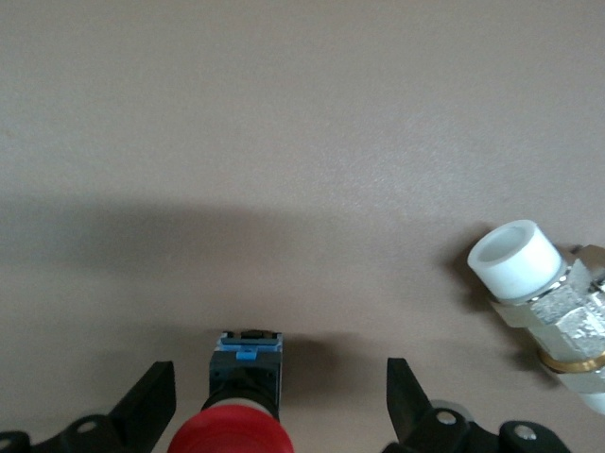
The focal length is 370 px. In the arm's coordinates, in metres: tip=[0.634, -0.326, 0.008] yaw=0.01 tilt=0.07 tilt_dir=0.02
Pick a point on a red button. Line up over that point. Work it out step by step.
Red button: at (241, 416)
Spot straight below the gripper: (282, 368)
Offset right in the image ≈ -0.013 m
Offset up in the image ≈ 0.010 m (measured parallel to the ground, though from here the point appears below the landing spot)
Image right, in the arm's axes = (cos(yaw), sin(yaw)) = (cos(0.01), sin(0.01)) = (1.000, 0.010)
Image up, in the arm's axes = (-sin(yaw), cos(yaw)) = (-0.010, 1.000)
Move = offset right * image right + offset up * image up = -0.013 * (1.000, 0.010) + 0.010 * (-0.010, 1.000) = (-0.013, 0.010) m
New position = tip + move = (0.634, -0.326) + (-0.013, 0.010) = (0.621, -0.316) m
Distance to move = sqrt((-0.013)^2 + 0.010^2) = 0.016 m
Lined up before the move (within 0.02 m)? 0.016 < 0.02, so yes
